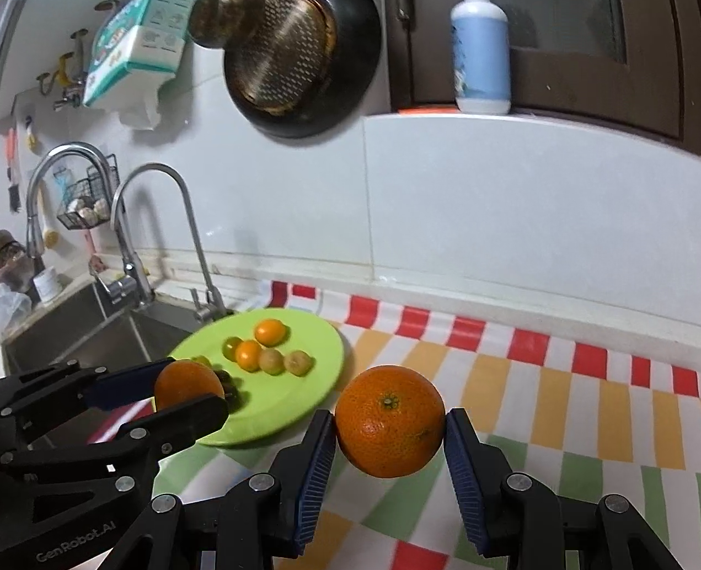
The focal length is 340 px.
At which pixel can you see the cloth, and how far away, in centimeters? (578,404), 25 cm
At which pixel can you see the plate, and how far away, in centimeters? (324,361), 34 cm
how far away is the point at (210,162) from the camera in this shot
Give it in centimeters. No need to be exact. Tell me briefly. Roughly 49 cm.
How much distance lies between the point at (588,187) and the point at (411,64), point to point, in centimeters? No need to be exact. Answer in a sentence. They're about 25 cm apart.
